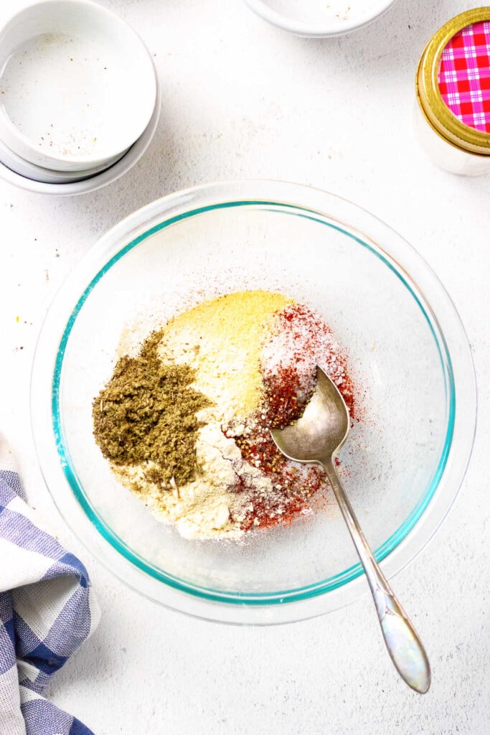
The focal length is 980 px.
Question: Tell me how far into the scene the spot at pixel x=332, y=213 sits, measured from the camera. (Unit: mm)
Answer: It's roughly 497 mm from the lens.

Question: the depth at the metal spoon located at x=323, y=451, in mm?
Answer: It's 488 mm away.

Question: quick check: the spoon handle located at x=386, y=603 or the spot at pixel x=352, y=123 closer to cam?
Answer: Pretty sure it's the spoon handle located at x=386, y=603.

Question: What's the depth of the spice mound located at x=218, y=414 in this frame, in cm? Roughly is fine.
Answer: The spice mound located at x=218, y=414 sits about 48 cm away.

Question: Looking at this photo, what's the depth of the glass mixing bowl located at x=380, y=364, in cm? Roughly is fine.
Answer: 51 cm, roughly.

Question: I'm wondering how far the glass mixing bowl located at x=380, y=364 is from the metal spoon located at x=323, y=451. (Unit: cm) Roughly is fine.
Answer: Around 6 cm.

